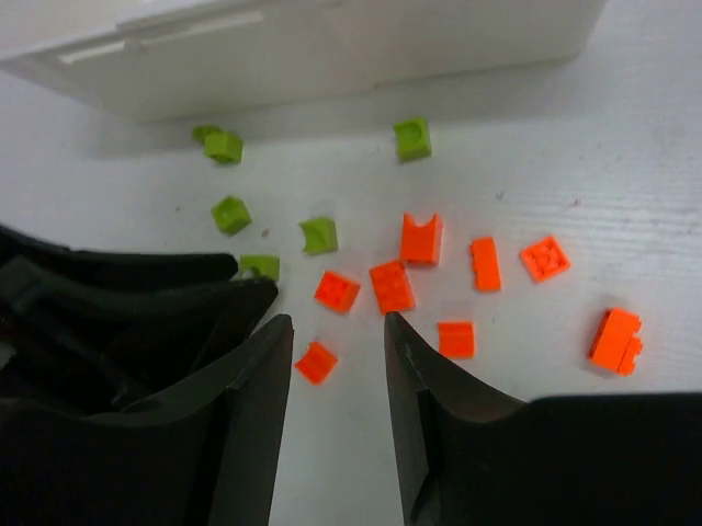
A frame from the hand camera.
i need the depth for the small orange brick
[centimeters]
~22.3 cm.
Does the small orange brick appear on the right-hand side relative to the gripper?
Nope.
